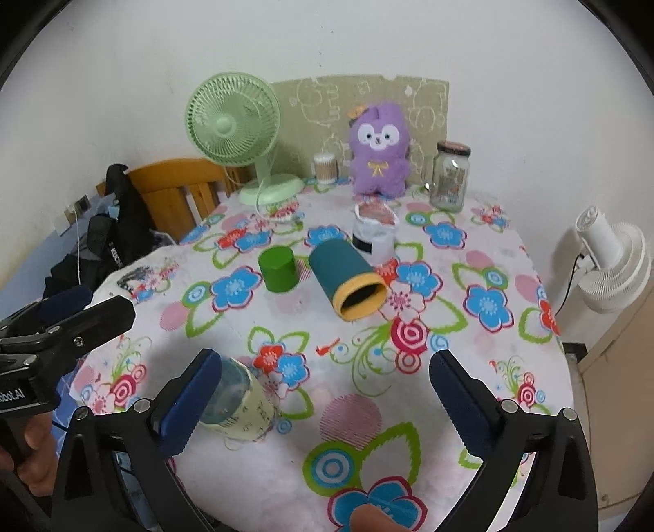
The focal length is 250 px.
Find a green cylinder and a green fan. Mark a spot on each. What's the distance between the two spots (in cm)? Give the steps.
Green cylinder: pixel (276, 261), depth ≈ 32.7 cm
Green fan: pixel (232, 111), depth ≈ 37.7 cm
Gap across the image ≈ 31.4 cm
Depth gap = 37.7 − 32.7 = 5.0 cm
Distance = √(gap across the image² + depth gap²) = √(31.4² + 5.0²) = 31.8 cm
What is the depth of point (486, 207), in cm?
48.8
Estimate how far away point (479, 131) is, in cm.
44.4
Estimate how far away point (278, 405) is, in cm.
23.1
